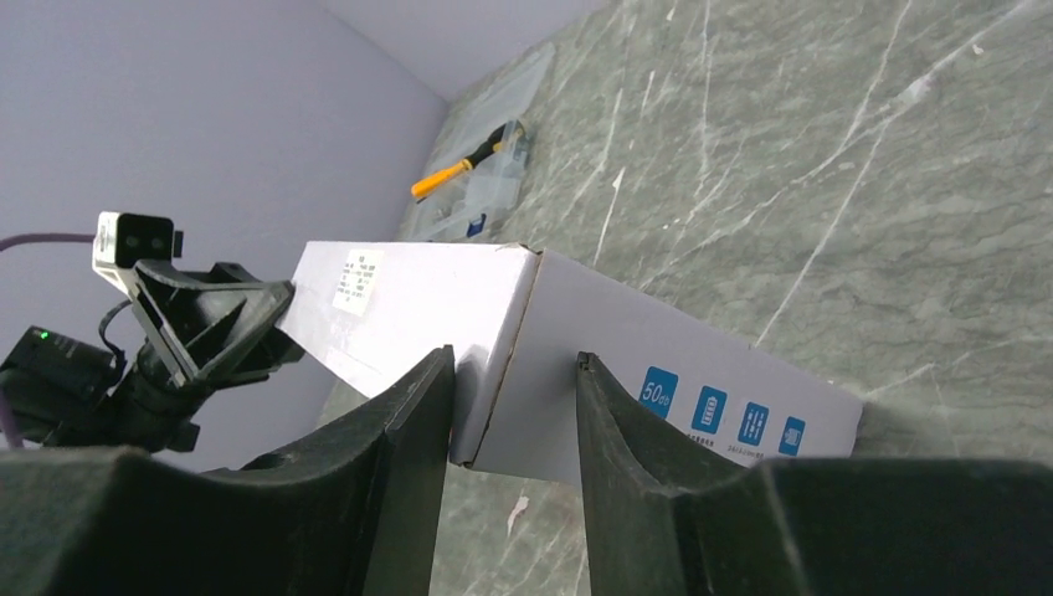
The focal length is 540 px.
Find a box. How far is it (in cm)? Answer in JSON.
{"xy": [506, 301], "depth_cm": 13.8}
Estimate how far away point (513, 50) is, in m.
0.808
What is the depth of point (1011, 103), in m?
0.270
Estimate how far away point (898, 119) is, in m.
0.311
